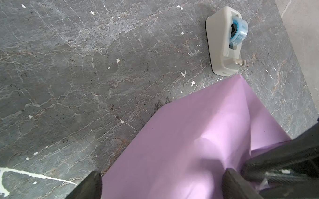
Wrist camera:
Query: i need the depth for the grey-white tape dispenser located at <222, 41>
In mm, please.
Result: I'd say 285 mm.
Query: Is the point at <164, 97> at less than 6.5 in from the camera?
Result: nope
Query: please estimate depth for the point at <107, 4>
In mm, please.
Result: Roughly 222 mm.
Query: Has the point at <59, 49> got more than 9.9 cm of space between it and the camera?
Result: yep
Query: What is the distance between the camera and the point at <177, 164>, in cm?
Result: Around 9.1 cm.
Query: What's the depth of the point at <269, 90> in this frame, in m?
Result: 0.396 m from the camera.
